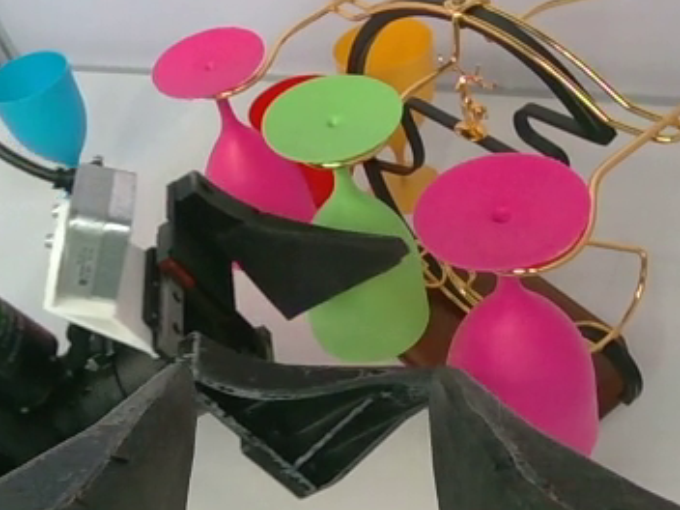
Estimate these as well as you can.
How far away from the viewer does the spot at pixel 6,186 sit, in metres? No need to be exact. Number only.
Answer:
0.89
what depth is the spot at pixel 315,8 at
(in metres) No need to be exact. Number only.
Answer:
0.88
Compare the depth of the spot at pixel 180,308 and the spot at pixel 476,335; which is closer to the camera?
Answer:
spot at pixel 180,308
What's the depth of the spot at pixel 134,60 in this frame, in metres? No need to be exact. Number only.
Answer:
1.05
